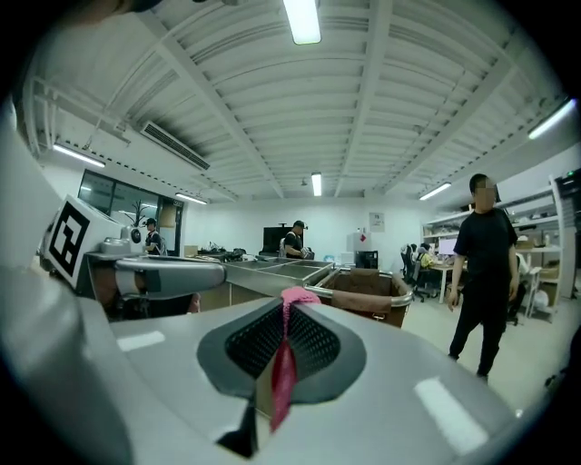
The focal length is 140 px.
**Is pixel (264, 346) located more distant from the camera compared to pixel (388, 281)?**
Nope

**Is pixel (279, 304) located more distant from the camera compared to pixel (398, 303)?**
Nope

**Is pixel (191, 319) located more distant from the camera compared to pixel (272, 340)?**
Nope

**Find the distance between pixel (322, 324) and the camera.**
66 millimeters

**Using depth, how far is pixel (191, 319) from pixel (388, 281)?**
851 millimeters

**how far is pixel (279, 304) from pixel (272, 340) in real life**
28 millimeters

